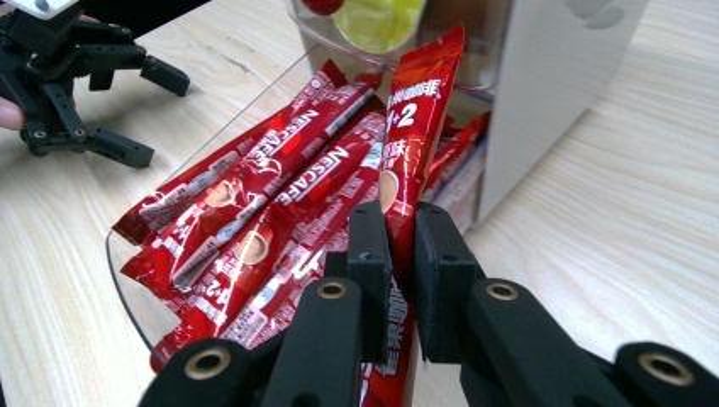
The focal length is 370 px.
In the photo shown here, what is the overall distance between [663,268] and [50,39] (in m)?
0.413

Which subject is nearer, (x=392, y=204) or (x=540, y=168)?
(x=392, y=204)

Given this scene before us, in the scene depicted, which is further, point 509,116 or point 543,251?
point 543,251

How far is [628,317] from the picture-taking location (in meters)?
0.177

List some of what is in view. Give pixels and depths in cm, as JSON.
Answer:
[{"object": "box", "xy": [551, 77], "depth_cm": 16.2}, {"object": "stick", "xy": [419, 128], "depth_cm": 9.8}]

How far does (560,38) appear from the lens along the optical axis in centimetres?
14.5

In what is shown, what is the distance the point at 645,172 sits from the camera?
0.226 metres

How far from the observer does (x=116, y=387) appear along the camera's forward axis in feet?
0.636

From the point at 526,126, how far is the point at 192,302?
17.1 centimetres

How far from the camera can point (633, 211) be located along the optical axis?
211mm

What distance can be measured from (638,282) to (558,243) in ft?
0.132

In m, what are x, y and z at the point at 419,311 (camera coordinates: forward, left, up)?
(0.083, -0.014, -0.024)

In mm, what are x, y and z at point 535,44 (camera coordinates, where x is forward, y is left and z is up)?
(132, -63, 57)

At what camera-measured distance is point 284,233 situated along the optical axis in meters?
0.167

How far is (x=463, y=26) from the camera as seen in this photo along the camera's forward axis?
11.9 cm

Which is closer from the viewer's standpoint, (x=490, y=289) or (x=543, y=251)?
(x=490, y=289)

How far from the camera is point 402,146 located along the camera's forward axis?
99 millimetres

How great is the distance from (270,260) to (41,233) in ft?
0.758
